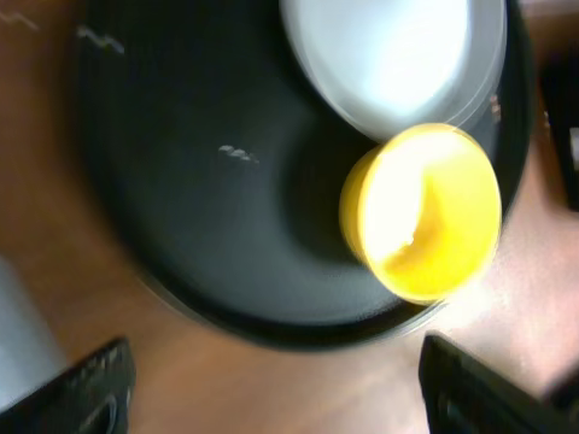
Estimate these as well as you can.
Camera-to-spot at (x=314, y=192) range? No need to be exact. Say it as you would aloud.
thirty centimetres

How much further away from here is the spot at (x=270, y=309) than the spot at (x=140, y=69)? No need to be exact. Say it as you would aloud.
five centimetres

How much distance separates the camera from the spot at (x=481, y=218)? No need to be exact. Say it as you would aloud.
thirty-two centimetres

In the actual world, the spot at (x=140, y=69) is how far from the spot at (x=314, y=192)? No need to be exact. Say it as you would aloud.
fifteen centimetres

